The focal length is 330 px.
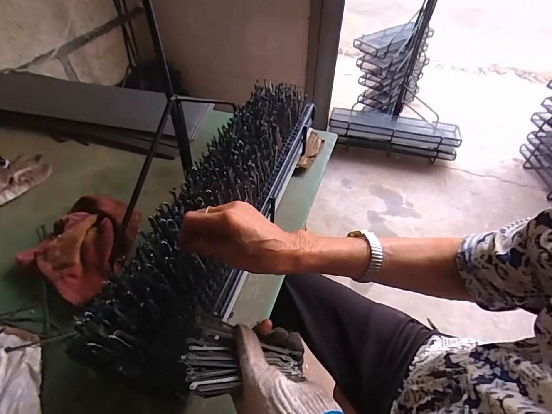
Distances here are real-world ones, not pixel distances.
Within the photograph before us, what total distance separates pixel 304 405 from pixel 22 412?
13.93 inches

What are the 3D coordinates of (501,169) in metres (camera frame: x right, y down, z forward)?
(1.141, -0.188, 1.642)

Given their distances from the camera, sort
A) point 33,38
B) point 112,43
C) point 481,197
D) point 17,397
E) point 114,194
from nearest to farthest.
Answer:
1. point 17,397
2. point 114,194
3. point 33,38
4. point 112,43
5. point 481,197

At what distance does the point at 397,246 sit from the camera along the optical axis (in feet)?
1.27

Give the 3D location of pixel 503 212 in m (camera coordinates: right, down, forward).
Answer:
(1.061, 0.026, 1.517)

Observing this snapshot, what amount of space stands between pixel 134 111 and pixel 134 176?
9.36 inches

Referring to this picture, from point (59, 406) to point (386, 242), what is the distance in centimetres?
45.1

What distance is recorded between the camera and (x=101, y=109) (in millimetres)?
808

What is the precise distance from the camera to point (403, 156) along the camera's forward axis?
1600 mm

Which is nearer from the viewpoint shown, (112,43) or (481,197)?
(112,43)

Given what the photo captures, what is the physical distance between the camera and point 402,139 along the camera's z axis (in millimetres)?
1602

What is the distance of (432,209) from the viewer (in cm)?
145.2

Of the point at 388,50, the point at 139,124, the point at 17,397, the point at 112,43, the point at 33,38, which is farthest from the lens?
the point at 388,50

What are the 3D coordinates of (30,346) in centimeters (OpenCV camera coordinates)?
(-33.9, 19.3, 44.9)

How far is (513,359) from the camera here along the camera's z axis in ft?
0.91

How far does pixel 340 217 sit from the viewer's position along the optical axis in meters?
1.45

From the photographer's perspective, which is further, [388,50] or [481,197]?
[388,50]

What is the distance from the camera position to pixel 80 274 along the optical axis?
514 millimetres

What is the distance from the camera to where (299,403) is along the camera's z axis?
284mm

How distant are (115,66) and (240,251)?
142.9cm

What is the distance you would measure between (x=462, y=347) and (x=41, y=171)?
82.7 cm

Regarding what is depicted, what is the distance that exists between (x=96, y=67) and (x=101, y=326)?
1328mm

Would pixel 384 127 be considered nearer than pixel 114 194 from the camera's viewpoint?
No
